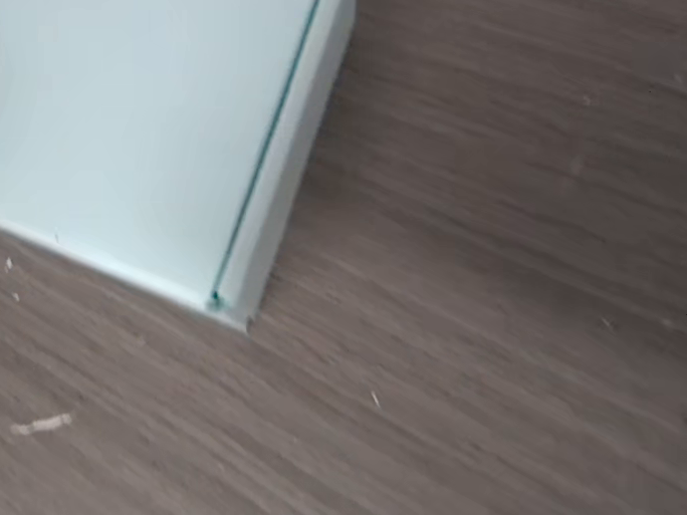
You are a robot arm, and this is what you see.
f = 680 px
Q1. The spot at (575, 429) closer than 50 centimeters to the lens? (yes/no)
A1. Yes.

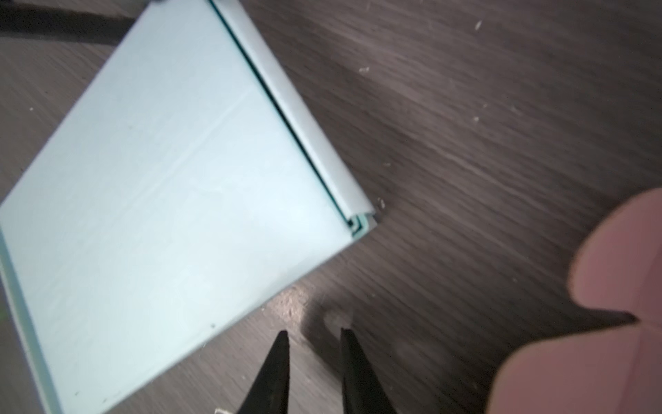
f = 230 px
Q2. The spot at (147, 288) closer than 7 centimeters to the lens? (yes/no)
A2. No.

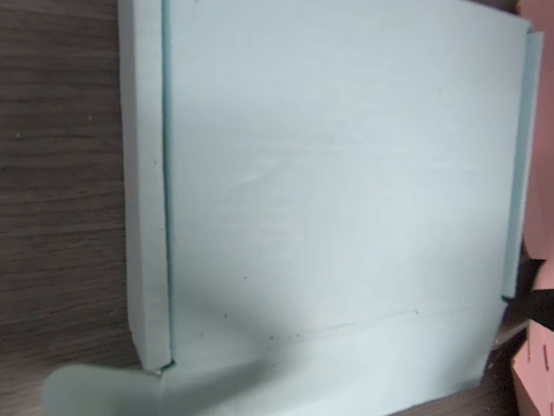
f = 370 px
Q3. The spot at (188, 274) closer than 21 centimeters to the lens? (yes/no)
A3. Yes.

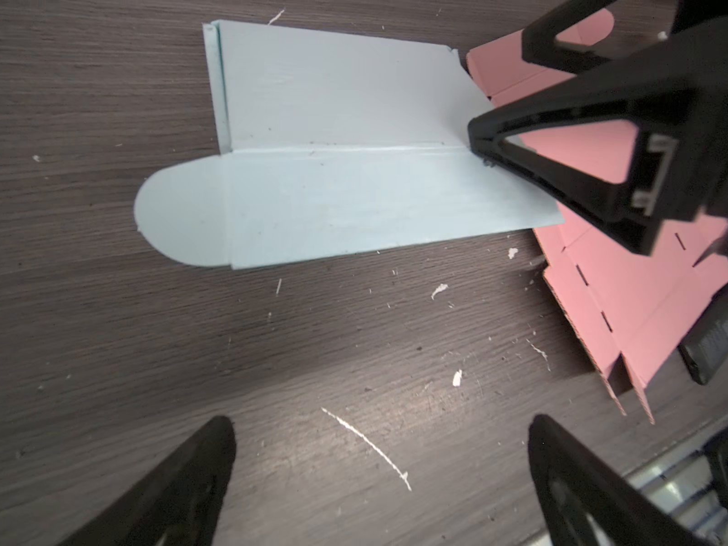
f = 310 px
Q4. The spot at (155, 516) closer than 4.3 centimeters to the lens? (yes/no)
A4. No.

